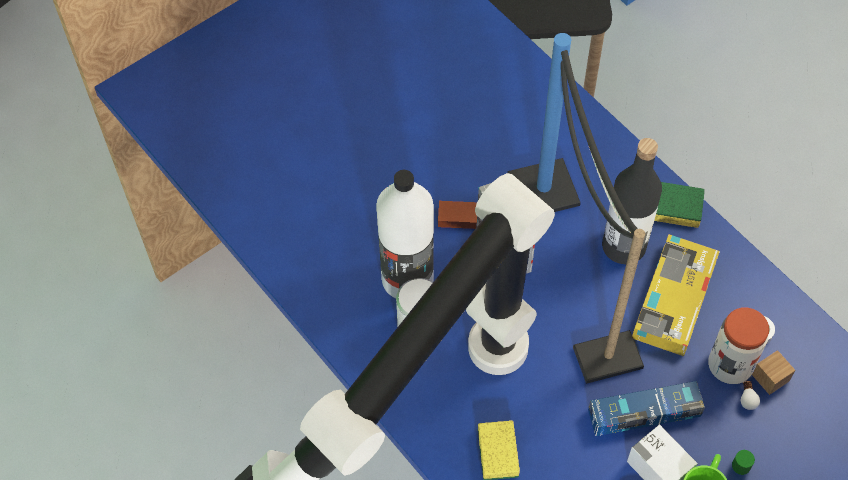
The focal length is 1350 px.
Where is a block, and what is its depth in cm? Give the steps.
Location: (773, 372)
Edge pixels: (760, 384), (786, 361)
Size in the image = sqrt((786 - 760)^2 + (384 - 361)^2) = 35 px
Actual size ≈ 5.5 cm
Depth = focal length * actual size / size in the image = 1350 * 5.5 / 35 = 212.1 cm
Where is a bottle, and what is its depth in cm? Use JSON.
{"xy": [636, 201], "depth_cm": 213.5}
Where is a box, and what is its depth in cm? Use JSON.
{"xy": [660, 457], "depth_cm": 206.0}
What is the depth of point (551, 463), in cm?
212.2
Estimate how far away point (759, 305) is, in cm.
225.9
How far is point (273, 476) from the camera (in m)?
1.802
